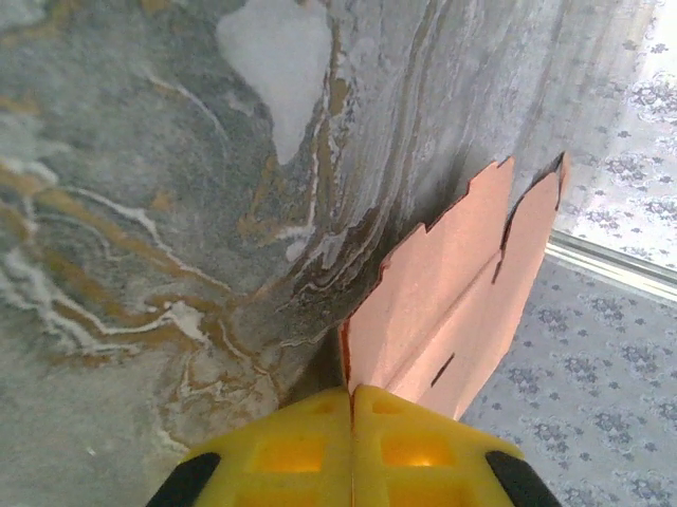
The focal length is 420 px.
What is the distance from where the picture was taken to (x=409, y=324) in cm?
11.7

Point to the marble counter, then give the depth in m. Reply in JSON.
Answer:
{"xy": [127, 210], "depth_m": 0.045}

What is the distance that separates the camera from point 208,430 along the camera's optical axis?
0.237 feet

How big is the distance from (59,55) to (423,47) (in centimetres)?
6.5

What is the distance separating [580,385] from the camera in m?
0.627

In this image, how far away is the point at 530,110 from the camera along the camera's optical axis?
0.533 feet

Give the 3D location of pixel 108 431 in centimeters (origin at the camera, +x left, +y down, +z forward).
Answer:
(3.1, 2.3, 5.4)

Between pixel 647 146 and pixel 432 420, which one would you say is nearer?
pixel 432 420

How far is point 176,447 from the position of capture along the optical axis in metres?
0.067

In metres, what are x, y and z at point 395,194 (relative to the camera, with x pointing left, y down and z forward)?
(-0.012, -0.014, 0.095)

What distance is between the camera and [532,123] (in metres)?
0.173

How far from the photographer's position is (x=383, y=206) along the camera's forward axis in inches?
3.64

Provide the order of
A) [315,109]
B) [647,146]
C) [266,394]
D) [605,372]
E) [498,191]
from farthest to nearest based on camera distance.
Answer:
[605,372] > [647,146] > [498,191] > [266,394] > [315,109]

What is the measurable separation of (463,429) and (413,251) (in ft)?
0.149

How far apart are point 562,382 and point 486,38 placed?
662 millimetres

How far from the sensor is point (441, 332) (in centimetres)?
14.5

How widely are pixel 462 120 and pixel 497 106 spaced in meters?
0.026

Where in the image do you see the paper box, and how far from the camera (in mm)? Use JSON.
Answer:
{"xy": [450, 296], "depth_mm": 142}

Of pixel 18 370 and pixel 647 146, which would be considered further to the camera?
pixel 647 146
